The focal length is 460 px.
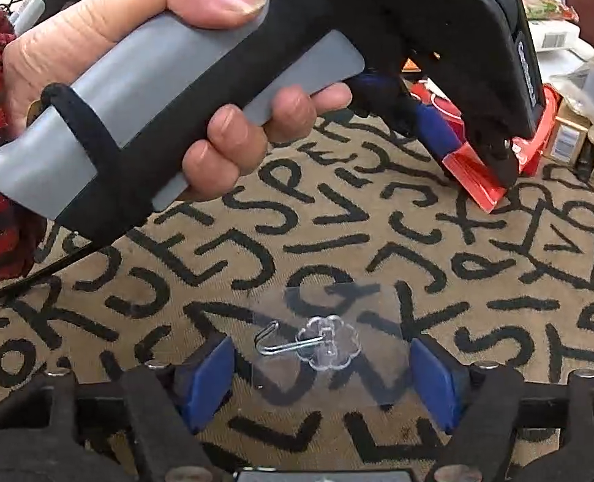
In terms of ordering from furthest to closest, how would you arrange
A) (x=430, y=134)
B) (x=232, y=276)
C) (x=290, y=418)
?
(x=430, y=134) > (x=232, y=276) > (x=290, y=418)

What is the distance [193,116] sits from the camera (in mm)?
121

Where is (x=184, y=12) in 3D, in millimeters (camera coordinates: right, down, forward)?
(-31, -61, 110)

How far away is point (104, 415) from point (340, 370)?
94 mm

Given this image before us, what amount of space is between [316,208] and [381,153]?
6.5 cm

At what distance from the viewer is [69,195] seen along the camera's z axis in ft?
0.360

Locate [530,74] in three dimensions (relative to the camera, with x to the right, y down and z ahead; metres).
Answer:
(0.082, -0.059, 0.139)

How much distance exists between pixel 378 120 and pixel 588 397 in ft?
0.816

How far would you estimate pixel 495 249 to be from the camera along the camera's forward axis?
0.202 m

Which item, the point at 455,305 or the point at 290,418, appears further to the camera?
the point at 455,305

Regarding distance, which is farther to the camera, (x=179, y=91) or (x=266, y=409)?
(x=266, y=409)

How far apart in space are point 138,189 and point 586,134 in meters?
0.267

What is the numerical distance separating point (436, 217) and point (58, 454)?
0.652 ft

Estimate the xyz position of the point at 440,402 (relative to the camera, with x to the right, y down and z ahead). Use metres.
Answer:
(0.033, 0.038, 0.097)

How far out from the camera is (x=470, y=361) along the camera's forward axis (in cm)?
15.8

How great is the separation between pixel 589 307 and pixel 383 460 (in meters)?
0.118

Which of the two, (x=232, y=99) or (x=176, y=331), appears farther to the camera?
(x=176, y=331)

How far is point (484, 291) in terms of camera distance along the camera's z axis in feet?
0.602

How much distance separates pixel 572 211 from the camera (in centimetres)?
22.4

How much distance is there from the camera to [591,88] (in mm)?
246

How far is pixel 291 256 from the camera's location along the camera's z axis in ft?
0.661

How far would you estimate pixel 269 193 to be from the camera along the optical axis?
0.237 metres

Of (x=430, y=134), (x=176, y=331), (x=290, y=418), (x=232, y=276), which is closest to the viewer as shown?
(x=290, y=418)
